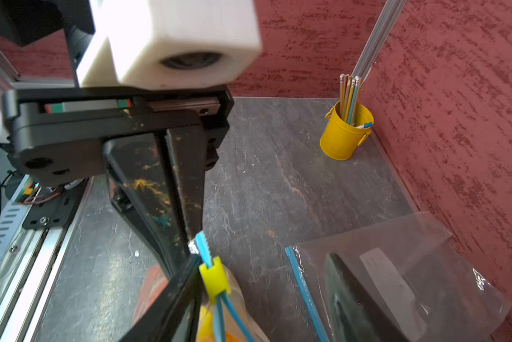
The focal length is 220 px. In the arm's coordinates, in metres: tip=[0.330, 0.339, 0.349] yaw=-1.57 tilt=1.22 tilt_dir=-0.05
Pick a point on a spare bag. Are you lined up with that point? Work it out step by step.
Spare bag: at (393, 273)
Spot straight below the gripper: (230, 333)
Error right in the picture: about 0.303 m
Error up in the picture: about 0.090 m
Picture right, in the arm's axes = (cos(yaw), sin(yaw)) = (cos(-1.57), sin(-1.57)) = (0.001, -1.000)
Picture up, in the arm's axes = (-sin(yaw), cos(yaw)) = (1.000, 0.001)
Move = error right * picture right + error up * picture up = 0.303 * (0.001, -1.000) + 0.090 * (1.000, 0.001) = (0.090, -0.303) m
Target = tip + move = (0.330, 0.339) + (0.090, -0.303) = (0.420, 0.036) m
Distance to move = sqrt(0.090^2 + (-0.303)^2) = 0.316 m
Lined up (within 0.02 m)? 0.316 >= 0.02, so no
